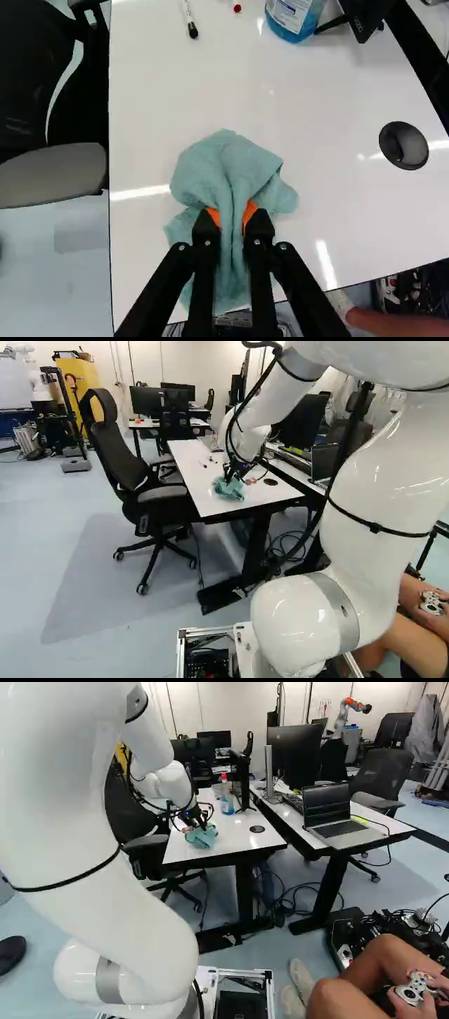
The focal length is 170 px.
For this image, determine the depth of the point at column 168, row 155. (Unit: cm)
Approximately 28.4 cm.

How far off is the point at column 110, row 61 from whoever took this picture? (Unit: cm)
Approximately 33.3 cm.

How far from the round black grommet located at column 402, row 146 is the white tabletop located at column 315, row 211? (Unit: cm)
Approximately 19.7 cm.

